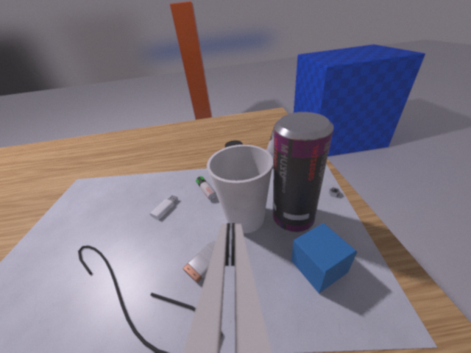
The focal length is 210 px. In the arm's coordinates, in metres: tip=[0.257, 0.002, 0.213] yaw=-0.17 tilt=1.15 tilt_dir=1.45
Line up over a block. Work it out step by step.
Block: at (322, 257)
Where the gripper would land if lowered straight down: (246, 323)
Gap right in the picture ≈ 0.073 m
Gap up in the picture ≈ 0.037 m
Picture right, in the arm's axes = (cos(yaw), sin(yaw)) = (cos(-0.17), sin(-0.17)) = (0.986, -0.169)
Picture up, in the arm's axes = (-sin(yaw), cos(yaw)) = (0.169, 0.986)
Move = gap right × picture right + gap up × picture up = 0.073 × (0.986, -0.169) + 0.037 × (0.169, 0.986) = (0.078, 0.024) m
New position = tip + move = (0.257, 0.002) + (0.078, 0.024) = (0.335, 0.026) m
Distance to move = √(0.078² + 0.024²) = 0.082 m
Lined up before the move (within 0.02 m)? 0.082 ≥ 0.02, so no
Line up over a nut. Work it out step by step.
Nut: at (335, 193)
Where the gripper would land if lowered straight down: (246, 323)
Gap right in the picture ≈ 0.132 m
Gap up in the picture ≈ 0.152 m
Picture right, in the arm's axes = (cos(yaw), sin(yaw)) = (cos(-0.17), sin(-0.17)) = (0.986, -0.169)
Picture up, in the arm's axes = (-sin(yaw), cos(yaw)) = (0.169, 0.986)
Move = gap right × picture right + gap up × picture up = 0.132 × (0.986, -0.169) + 0.152 × (0.169, 0.986) = (0.156, 0.128) m
New position = tip + move = (0.257, 0.002) + (0.156, 0.128) = (0.413, 0.130) m
Distance to move = √(0.156² + 0.128²) = 0.202 m
Lined up before the move (within 0.02 m)? 0.202 ≥ 0.02, so no
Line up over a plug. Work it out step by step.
Plug: at (199, 262)
Where the gripper would land if lowered straight down: (246, 323)
Gap right in the picture ≈ -0.048 m
Gap up in the picture ≈ 0.056 m
Picture right, in the arm's axes = (cos(yaw), sin(yaw)) = (cos(-0.17), sin(-0.17)) = (0.986, -0.169)
Picture up, in the arm's axes = (-sin(yaw), cos(yaw)) = (0.169, 0.986)
Move = gap right × picture right + gap up × picture up = -0.048 × (0.986, -0.169) + 0.056 × (0.169, 0.986) = (-0.038, 0.063) m
New position = tip + move = (0.257, 0.002) + (-0.038, 0.063) = (0.219, 0.065) m
Distance to move = √((-0.038)² + 0.063²) = 0.074 m
Lined up before the move (within 0.02 m)? 0.074 ≥ 0.02, so no
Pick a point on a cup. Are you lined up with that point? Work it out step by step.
Cup: at (242, 193)
Where the gripper would land if lowered straight down: (246, 323)
Gap right in the picture ≈ 0.004 m
Gap up in the picture ≈ 0.089 m
Picture right, in the arm's axes = (cos(yaw), sin(yaw)) = (cos(-0.17), sin(-0.17)) = (0.986, -0.169)
Picture up, in the arm's axes = (-sin(yaw), cos(yaw)) = (0.169, 0.986)
Move = gap right × picture right + gap up × picture up = 0.004 × (0.986, -0.169) + 0.089 × (0.169, 0.986) = (0.019, 0.087) m
New position = tip + move = (0.257, 0.002) + (0.019, 0.087) = (0.276, 0.089) m
Distance to move = √(0.019² + 0.087²) = 0.089 m
Lined up (within 0.02 m)? 0.089 ≥ 0.02, so no
